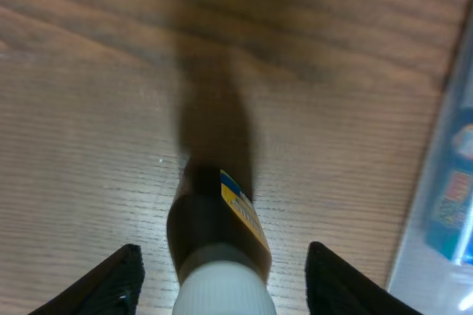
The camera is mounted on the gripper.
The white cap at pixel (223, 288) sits 0.019 m from the gripper's fingertips.
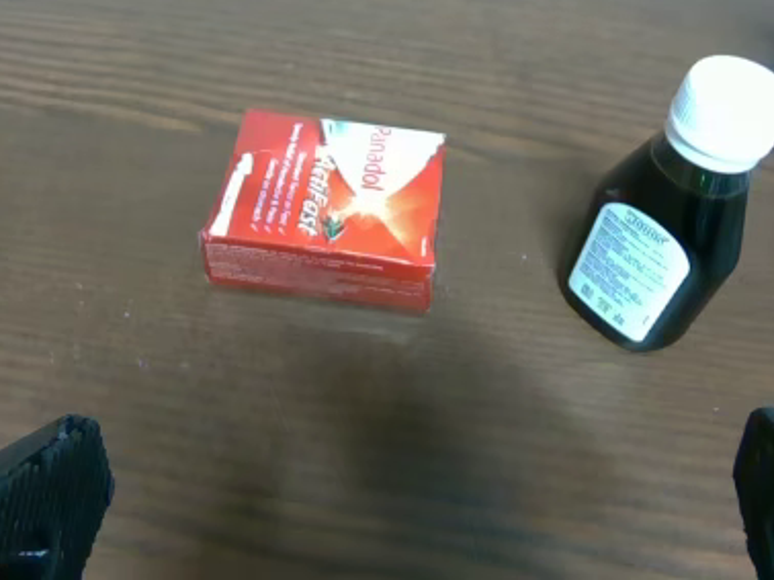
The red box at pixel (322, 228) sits 0.153 m from the gripper's fingertips.
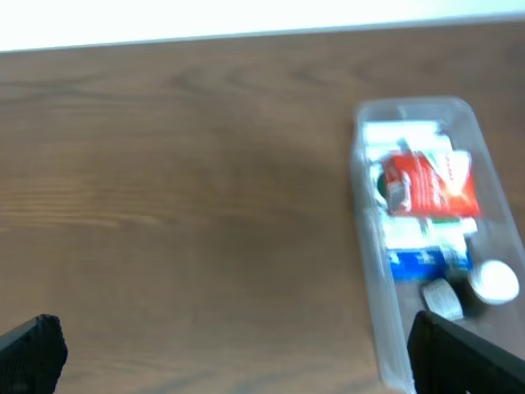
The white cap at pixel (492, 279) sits 0.324 m from the gripper's fingertips.
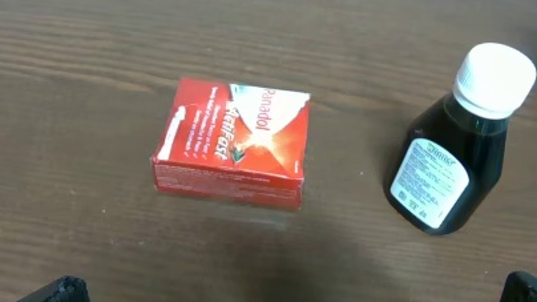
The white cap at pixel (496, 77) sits 0.140 m from the gripper's fingertips.
